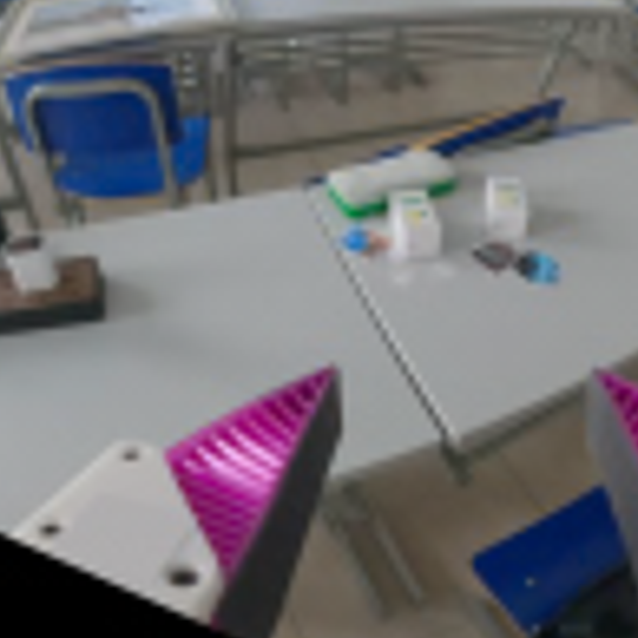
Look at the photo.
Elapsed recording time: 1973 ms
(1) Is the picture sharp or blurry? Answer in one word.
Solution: Blurry
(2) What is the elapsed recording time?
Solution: The elapsed recording time is 1973 ms.
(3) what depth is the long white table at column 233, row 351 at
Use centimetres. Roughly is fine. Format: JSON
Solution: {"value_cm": 57}
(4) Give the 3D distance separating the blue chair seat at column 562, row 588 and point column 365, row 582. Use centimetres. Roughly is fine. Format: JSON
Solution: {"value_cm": 49}
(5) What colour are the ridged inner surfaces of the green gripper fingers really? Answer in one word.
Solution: Magenta
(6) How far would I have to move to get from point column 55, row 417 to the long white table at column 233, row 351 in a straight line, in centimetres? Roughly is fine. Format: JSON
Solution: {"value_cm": 20}
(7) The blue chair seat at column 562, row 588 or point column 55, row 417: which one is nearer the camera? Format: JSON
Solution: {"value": "point column 55, row 417"}
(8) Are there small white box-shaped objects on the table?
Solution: Yes, there are.
